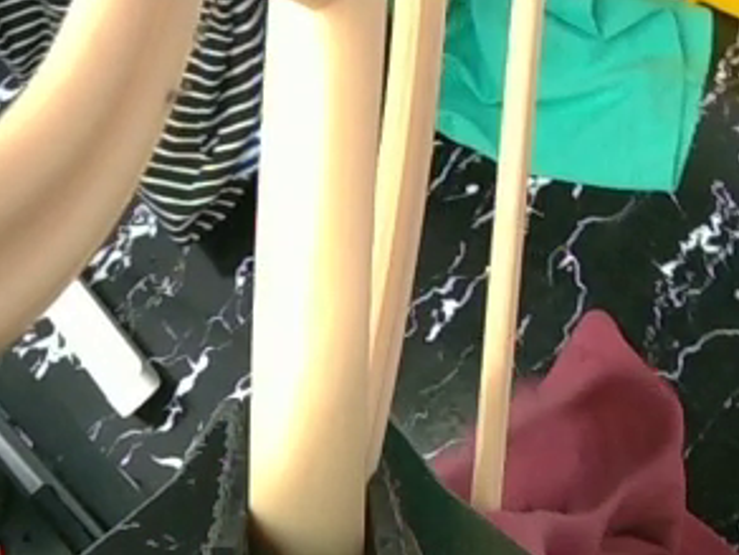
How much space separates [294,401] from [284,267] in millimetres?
13

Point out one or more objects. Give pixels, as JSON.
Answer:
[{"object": "hanger", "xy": [335, 186]}]

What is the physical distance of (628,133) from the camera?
0.539 meters

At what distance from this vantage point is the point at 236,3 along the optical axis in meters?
0.481

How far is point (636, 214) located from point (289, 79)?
466 millimetres

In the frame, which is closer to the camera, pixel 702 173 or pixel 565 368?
pixel 565 368

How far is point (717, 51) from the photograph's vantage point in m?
0.549

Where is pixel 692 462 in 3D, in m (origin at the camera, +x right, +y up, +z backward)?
(0.155, -0.089, -0.481)

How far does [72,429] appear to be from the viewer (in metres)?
0.604

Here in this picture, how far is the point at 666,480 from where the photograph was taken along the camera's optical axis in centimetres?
43.3

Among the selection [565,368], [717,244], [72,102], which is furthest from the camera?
[717,244]

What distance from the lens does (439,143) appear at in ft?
1.919

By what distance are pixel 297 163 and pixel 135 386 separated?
50.3cm

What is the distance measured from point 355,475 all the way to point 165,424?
502 mm

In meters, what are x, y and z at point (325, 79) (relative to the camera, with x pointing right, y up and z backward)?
(-0.004, 0.018, -0.090)

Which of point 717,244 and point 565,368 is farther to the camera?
point 717,244

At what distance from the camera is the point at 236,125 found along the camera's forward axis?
21.22 inches

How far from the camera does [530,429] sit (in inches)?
17.81
